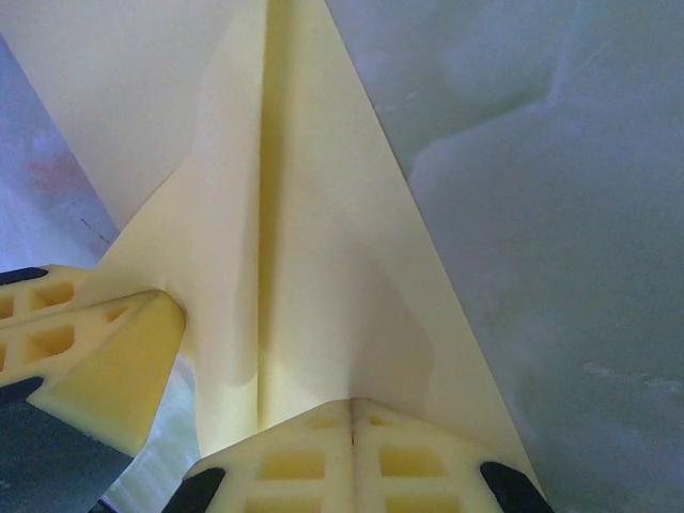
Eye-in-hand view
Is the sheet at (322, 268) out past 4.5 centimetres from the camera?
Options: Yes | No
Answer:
Yes
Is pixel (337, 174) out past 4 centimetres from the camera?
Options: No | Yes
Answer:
Yes
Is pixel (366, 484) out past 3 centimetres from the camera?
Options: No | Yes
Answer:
Yes
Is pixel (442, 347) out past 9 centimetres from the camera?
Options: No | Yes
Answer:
No
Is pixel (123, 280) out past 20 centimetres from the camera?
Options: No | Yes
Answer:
No
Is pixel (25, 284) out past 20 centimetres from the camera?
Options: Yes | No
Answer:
No
